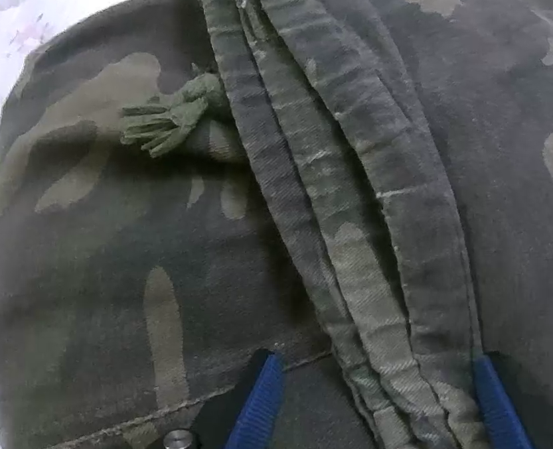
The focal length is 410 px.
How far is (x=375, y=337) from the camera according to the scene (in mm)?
107

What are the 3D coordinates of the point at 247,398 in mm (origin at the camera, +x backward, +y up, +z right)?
(-93, -41, -8)

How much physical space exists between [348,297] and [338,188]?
0.033 meters

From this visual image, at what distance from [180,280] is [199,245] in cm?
1.3

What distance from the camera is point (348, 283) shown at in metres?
0.113

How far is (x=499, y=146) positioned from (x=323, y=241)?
0.072 meters

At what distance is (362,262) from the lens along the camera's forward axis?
0.114 metres

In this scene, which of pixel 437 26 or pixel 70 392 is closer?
pixel 70 392

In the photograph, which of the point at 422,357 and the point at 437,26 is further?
the point at 437,26

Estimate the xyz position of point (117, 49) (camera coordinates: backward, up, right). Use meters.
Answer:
(-0.159, 0.076, -0.073)

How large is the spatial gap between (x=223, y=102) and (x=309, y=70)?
0.032 meters

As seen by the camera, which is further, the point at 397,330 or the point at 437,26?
the point at 437,26

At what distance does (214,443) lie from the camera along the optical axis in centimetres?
7.8

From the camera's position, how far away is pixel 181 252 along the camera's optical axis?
131mm

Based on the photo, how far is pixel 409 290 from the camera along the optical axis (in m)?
0.107

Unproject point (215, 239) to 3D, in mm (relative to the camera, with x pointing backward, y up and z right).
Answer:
(-131, -5, -20)

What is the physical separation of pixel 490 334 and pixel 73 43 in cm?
20.7

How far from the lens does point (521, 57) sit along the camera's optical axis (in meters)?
0.142

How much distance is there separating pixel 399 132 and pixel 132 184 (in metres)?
0.092

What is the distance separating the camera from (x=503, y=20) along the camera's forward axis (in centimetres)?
15.1

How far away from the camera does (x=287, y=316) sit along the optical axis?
122mm
